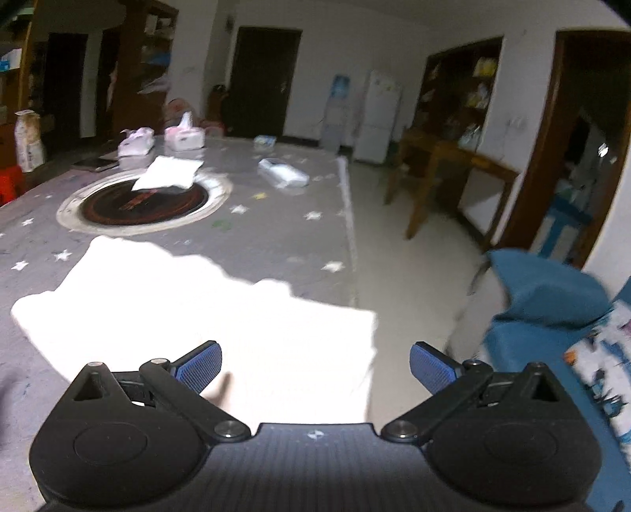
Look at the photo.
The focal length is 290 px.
Quick one: depth of the point at (244, 335)?
=> Approximately 0.20 m
The point at (454, 171) vs the point at (519, 100), which is nearer the lens?
=> The point at (519, 100)
How do the point at (138, 143) and the point at (488, 268) compare, which is closer to the camera?
=> The point at (138, 143)
